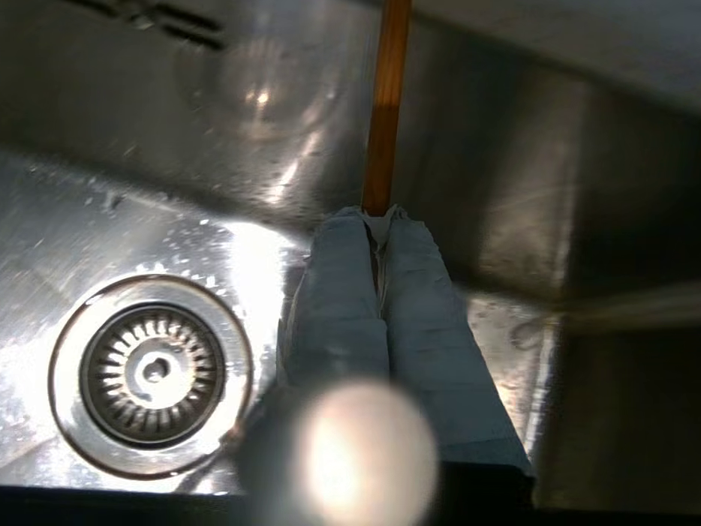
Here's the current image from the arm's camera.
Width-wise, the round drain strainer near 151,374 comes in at 3.3 inches.
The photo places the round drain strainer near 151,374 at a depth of 11.4 inches.
